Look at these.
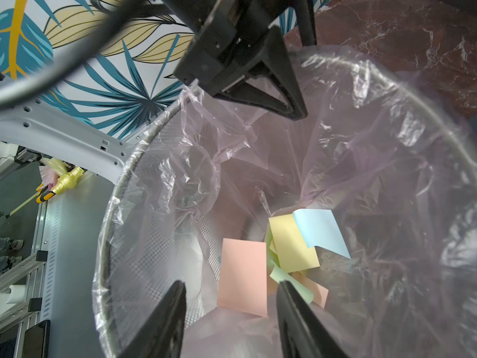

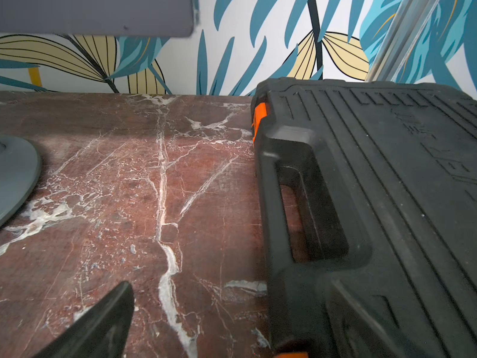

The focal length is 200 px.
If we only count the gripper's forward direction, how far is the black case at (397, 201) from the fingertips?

0.058 m

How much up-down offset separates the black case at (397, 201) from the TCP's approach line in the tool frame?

up by 0.009 m

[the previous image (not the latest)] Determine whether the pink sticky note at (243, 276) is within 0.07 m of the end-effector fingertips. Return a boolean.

false

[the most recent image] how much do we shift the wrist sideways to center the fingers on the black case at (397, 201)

right by 0.118 m

